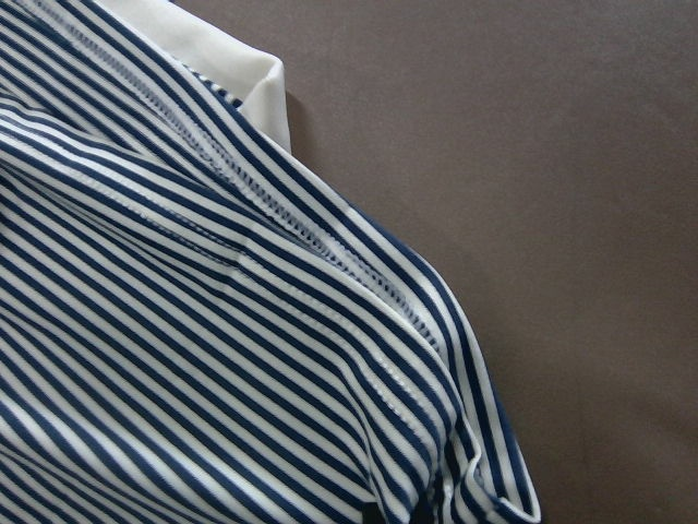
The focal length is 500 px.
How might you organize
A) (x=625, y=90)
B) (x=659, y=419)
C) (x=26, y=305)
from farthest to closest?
(x=26, y=305) → (x=625, y=90) → (x=659, y=419)

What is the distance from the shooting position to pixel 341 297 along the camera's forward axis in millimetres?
163

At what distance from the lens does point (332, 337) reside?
16.4cm

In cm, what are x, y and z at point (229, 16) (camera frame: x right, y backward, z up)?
(-5.0, -20.8, 10.0)

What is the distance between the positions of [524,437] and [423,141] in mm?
103

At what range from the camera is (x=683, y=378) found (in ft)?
0.483

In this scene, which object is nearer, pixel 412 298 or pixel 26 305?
pixel 412 298

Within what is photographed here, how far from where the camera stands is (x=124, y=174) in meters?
0.183

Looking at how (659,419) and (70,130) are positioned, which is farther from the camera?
(70,130)

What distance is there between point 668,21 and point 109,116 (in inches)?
8.03

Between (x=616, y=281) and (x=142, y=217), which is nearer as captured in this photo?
(x=616, y=281)

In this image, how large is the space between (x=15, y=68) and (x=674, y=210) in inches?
10.04

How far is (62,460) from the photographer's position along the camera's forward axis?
0.549 feet

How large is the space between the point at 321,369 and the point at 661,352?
0.104 m

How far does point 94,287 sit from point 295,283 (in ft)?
0.258

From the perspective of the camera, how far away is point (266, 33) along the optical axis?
20.2cm

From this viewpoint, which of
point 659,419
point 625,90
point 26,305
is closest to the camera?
point 659,419

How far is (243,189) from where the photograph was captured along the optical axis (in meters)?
0.173

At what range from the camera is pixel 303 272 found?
16.8 centimetres

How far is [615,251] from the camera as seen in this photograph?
15.9 centimetres

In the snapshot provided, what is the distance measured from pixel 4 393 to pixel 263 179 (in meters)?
0.120

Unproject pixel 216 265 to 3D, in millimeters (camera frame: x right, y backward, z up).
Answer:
(-47, -176, -2)

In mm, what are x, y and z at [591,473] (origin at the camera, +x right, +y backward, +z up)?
(70, -146, -62)
